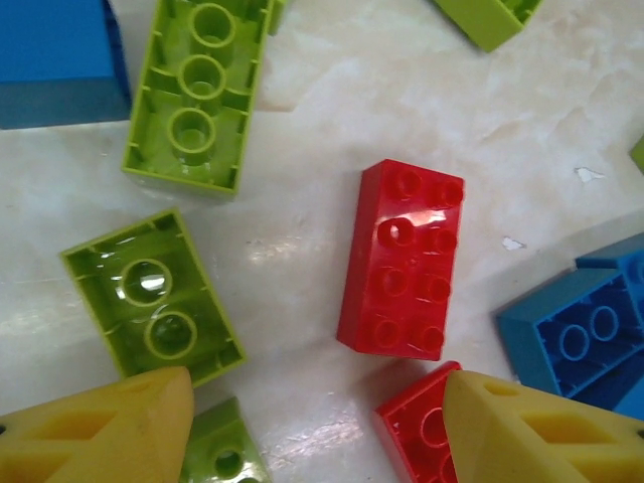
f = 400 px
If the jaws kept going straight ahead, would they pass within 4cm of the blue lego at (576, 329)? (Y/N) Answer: N
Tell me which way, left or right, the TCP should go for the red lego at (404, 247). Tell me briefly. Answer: Looks like right.
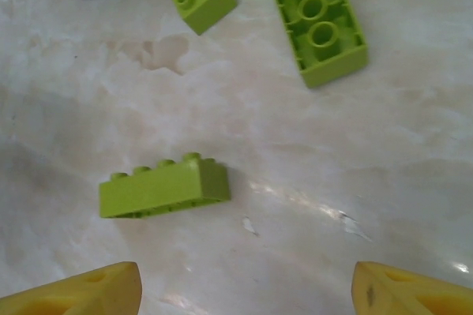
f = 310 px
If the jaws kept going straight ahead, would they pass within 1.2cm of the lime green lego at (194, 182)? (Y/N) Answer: N
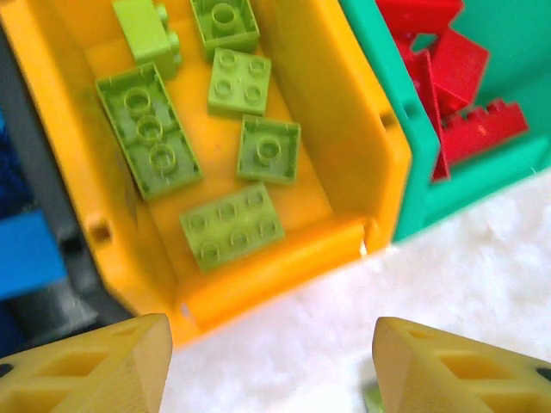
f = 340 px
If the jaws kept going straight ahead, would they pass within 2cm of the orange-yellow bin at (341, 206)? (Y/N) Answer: N
